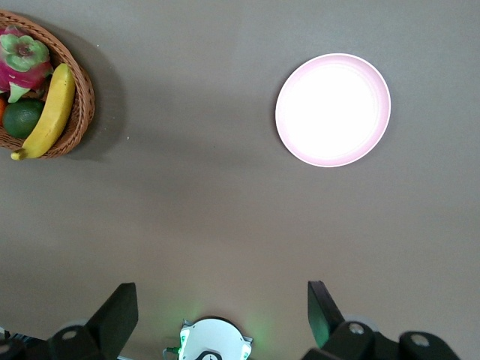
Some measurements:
How wide should I open the fingers to get around the pink plate near column 332, row 112? Answer: 7.7 inches
Compute the real length of the green fruit near column 22, row 114. Answer: 3.0 inches
